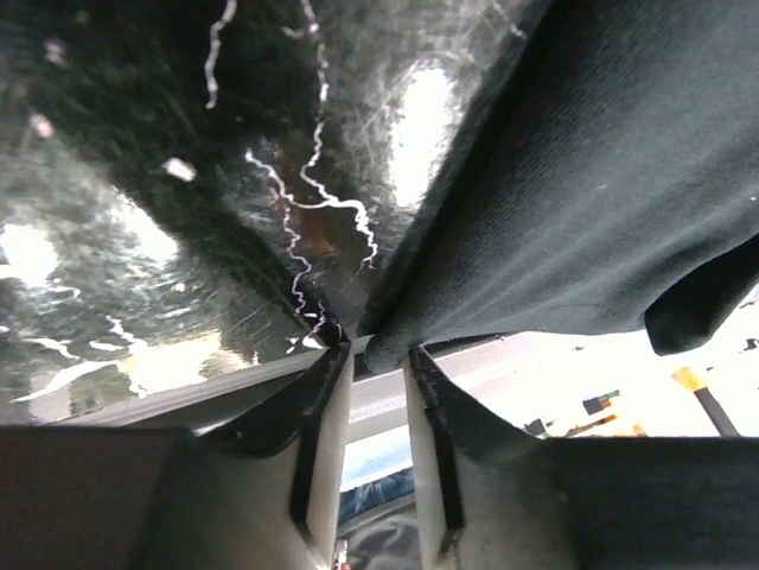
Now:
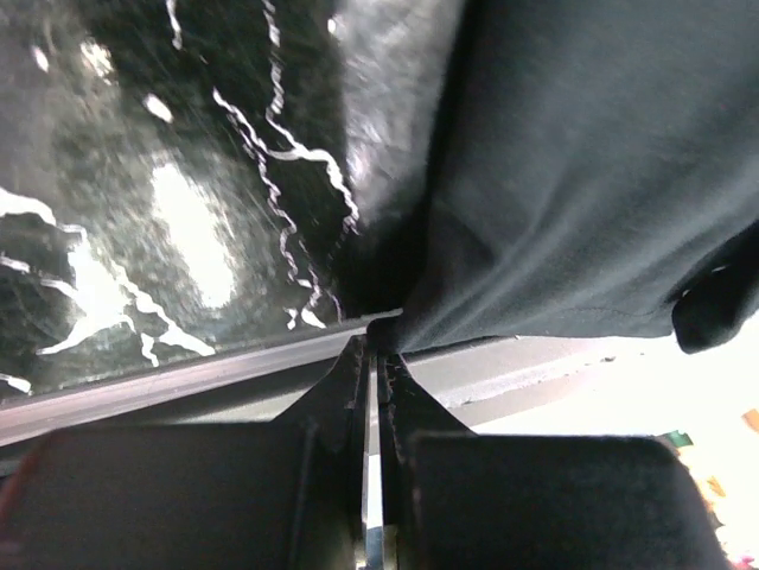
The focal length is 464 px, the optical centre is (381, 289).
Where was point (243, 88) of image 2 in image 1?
[280, 145]
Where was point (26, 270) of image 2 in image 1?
[5, 330]
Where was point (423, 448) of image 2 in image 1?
on the gripper
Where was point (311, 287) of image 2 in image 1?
[317, 318]
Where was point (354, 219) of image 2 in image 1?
[372, 257]
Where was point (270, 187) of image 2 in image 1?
[292, 235]
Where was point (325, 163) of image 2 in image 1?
[354, 209]
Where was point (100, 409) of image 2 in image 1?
hidden
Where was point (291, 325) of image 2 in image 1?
[289, 351]
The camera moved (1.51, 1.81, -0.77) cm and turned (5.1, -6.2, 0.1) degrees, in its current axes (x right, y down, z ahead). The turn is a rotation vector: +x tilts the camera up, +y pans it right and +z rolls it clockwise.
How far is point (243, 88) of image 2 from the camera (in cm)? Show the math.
In image 1: (280, 145)
Lens distortion: small
Corrected for the turn = (280, 145) rotated by (-5.1, 6.2, -0.1) degrees = (333, 191)
Shift in y = 191 - 88 = 103 px
Pixels from centre = 191 - 289 = -98 px
Depth = (focal length · move down - pixels from centre · move ahead) / shift = (464 · 1.81 - (-98) · (-0.77)) / 103 = (839.84 - 75.46) / 103 = 764.38 / 103 = 7.4 cm
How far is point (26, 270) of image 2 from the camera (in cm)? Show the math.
In image 1: (5, 330)
Lens distortion: small
Corrected for the turn = (5, 330) rotated by (-5.1, 6.2, -0.1) degrees = (78, 368)
Shift in y = 368 - 270 = 98 px
Pixels from centre = 368 - 289 = 79 px
Depth = (focal length · move down - pixels from centre · move ahead) / shift = (464 · 1.81 - 79 · (-0.77)) / 98 = (839.84 - (-60.83)) / 98 = 900.67 / 98 = 9.2 cm
